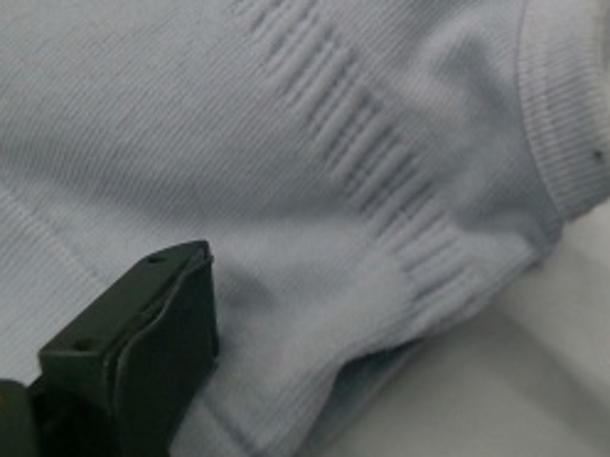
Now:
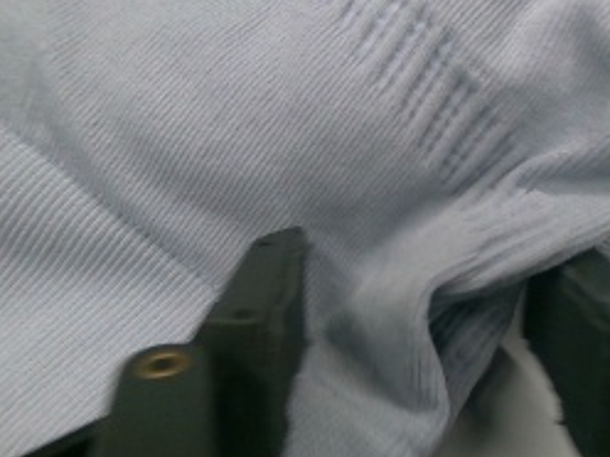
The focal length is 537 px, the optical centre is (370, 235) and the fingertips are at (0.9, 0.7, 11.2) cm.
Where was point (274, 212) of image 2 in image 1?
[182, 212]
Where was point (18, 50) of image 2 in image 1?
out of view
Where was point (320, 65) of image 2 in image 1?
[229, 75]
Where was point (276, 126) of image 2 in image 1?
[183, 132]
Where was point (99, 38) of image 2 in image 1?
[12, 37]
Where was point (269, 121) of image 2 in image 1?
[176, 127]
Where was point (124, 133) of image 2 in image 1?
[36, 134]
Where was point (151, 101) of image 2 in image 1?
[60, 103]
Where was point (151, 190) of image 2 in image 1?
[63, 188]
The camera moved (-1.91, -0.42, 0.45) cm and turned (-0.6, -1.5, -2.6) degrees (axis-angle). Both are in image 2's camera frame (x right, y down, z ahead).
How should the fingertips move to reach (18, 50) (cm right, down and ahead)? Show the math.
In image 1: out of view, so can't triangulate
Depth by eye ≈ 13.2 cm
Right of the camera ≈ -8.8 cm
Down from the camera ≈ -4.6 cm
From the fingertips = (right, down, depth) − fingertips = (-8.8, -4.6, 13.2) − (0.9, 0.7, 11.2) = (-9.7, -5.3, 2.0) cm
Would the fingertips close on that exact spot? no
